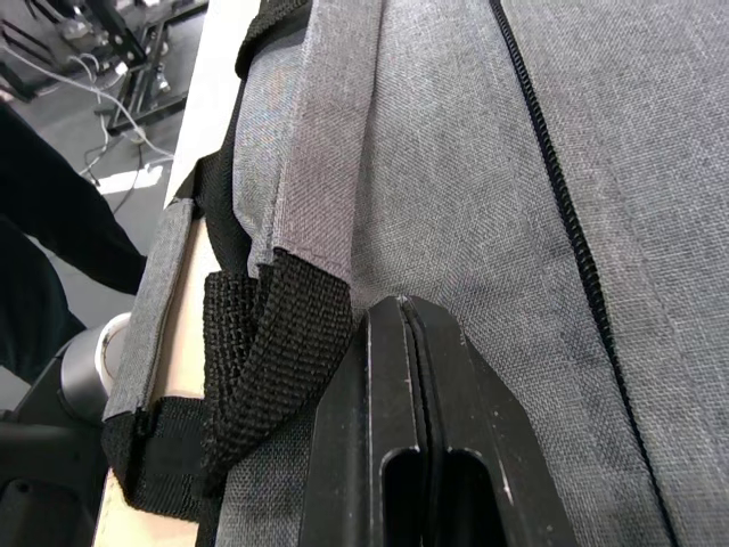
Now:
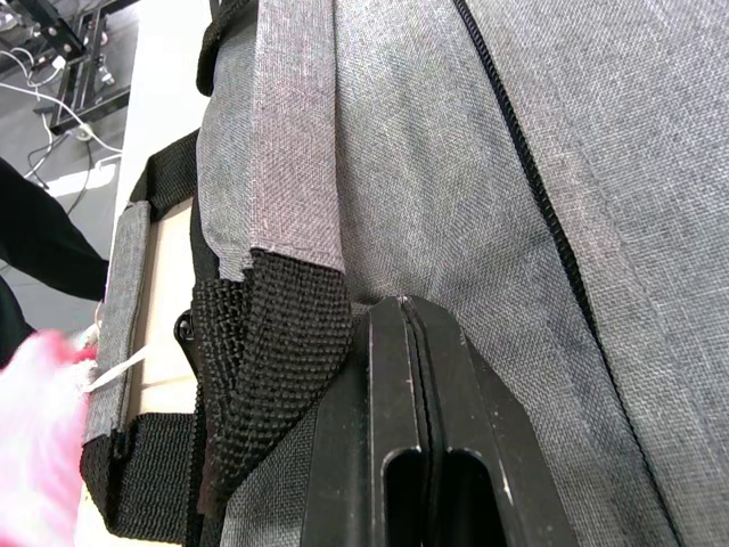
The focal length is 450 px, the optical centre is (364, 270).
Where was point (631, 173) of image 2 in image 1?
[658, 193]
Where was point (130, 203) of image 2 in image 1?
[175, 199]
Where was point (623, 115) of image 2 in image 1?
[654, 136]
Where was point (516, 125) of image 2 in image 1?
[547, 141]
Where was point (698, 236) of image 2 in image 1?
[720, 259]
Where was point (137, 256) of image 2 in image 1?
[176, 248]
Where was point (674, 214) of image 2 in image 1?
[698, 236]
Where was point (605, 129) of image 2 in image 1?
[635, 149]
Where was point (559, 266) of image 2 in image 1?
[578, 279]
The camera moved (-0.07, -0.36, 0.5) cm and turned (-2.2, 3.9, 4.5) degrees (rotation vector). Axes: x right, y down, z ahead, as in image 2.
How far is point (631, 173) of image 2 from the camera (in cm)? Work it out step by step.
Match in image 1: (658, 193)
Lens distortion: small
Without the rotation = (658, 193) rotated by (2.2, -3.9, -4.5) degrees = (611, 158)
Disparity in x = 611 - 631 = -20 px
Pixels from centre = 611 - 364 = 247 px
Depth = (focal length · move right - pixels from centre · move ahead) / disparity = (450 · (-0.07) - 247 · 0.5) / (-20) = (-31.5 - 123.5) / (-20) = -155 / (-20) = 7.8 cm
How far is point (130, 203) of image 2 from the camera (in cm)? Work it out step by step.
Match in image 1: (175, 199)
Lens distortion: small
Without the rotation = (175, 199) rotated by (2.2, -3.9, -4.5) degrees = (131, 196)
Disparity in y = 196 - 203 = -7 px, too small to triangulate
Depth ≈ 17.8 cm
